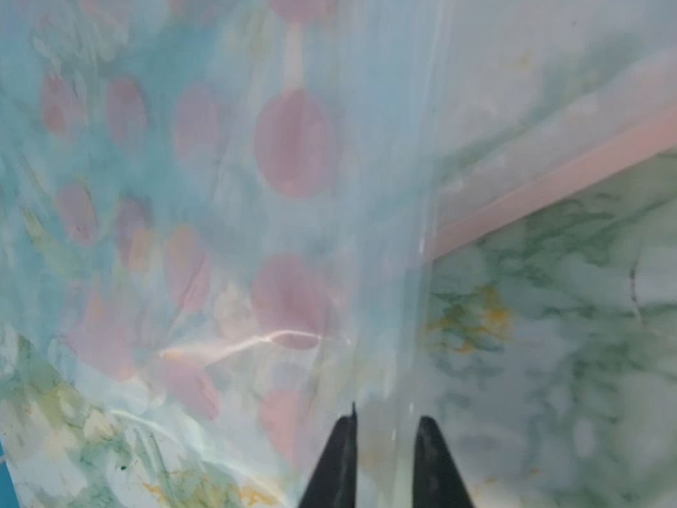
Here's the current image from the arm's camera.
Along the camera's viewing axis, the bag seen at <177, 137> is 140 mm out.
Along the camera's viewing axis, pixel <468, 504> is 74 mm out.
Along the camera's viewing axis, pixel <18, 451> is 317 mm out.
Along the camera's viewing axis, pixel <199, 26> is 121 mm out.
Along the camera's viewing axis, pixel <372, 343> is 112 mm out.
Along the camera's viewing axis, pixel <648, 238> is 73 mm out.
